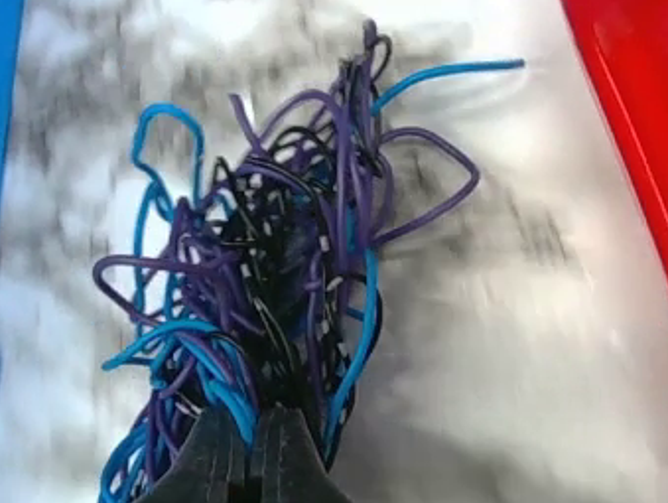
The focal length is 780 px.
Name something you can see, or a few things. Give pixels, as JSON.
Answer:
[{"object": "cables", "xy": [265, 263]}]

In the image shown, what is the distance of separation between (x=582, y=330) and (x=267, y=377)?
0.066 meters

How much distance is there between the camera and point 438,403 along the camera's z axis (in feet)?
0.561

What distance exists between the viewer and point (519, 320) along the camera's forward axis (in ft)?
0.548

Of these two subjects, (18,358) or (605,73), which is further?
(18,358)

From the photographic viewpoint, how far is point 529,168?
17.1 cm

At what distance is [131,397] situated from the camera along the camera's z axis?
0.667 ft

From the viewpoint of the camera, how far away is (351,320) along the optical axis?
6.85 inches

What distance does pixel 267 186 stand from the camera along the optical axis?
0.158 m

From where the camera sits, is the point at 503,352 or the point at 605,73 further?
the point at 503,352

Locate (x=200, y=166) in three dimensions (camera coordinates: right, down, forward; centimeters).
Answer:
(-3.5, -2.2, 20.5)

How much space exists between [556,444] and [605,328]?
0.085 feet

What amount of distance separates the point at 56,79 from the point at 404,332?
0.433 ft

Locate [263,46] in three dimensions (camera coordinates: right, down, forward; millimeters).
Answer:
(-18, -52, 203)

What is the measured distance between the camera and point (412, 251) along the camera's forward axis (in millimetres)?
179

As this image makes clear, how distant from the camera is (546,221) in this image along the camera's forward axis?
0.551 feet

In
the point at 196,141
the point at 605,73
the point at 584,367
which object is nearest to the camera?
the point at 605,73

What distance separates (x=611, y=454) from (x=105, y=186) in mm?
148
